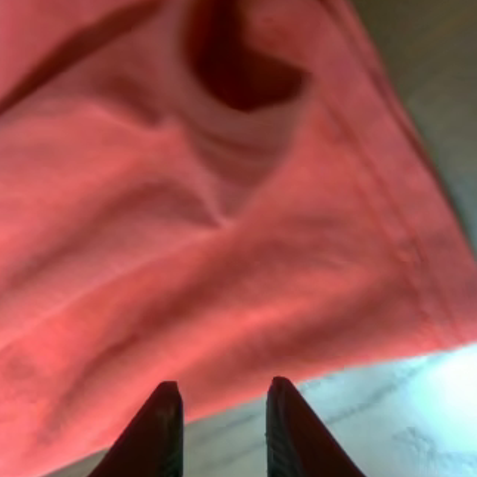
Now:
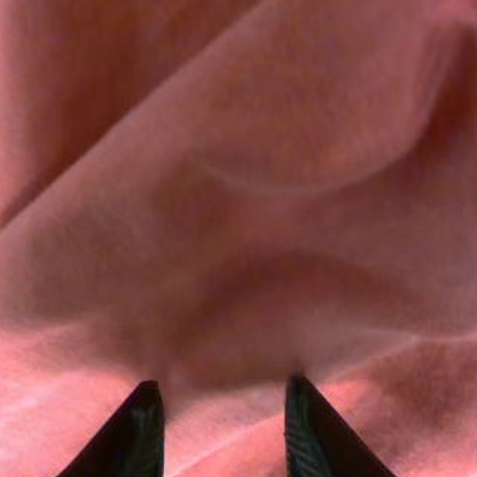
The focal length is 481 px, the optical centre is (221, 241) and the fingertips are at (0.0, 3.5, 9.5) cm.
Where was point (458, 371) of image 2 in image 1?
[249, 249]
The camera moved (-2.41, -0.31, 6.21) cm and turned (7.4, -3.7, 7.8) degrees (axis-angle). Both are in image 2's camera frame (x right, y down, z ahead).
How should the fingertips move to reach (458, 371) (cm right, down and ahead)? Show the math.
In image 1: (249, 249)
Lens distortion: small
With the camera's turn undone = (249, 249) rotated by (-7.4, 3.7, -7.8) degrees = (286, 306)
Parallax in x = 286 − 458 = -172 px
Pixels from centre = 286 − 221 = 65 px
Depth = (focal length × move right − pixels from centre × move ahead) ÷ parallax = (481 × (-2.41) − 65 × 6.21) ÷ (-172) = (-1159.21 − 403.65) ÷ (-172) = -1562.86 ÷ (-172) = 9.1 cm
Right of the camera = (x − centre x) × depth ÷ focal length = (458 − 221) × 9.1 ÷ 481 = 4.5 cm
Down from the camera = (y − centre y) × depth ÷ focal length = (371 − 241) × 9.1 ÷ 481 = 2.5 cm
From the fingertips = (right, down, depth) − fingertips = (4.5, 2.5, 9.1) − (0.0, 3.5, 9.5) = (4.5, -1.0, -0.4) cm
Between the fingers? maybe
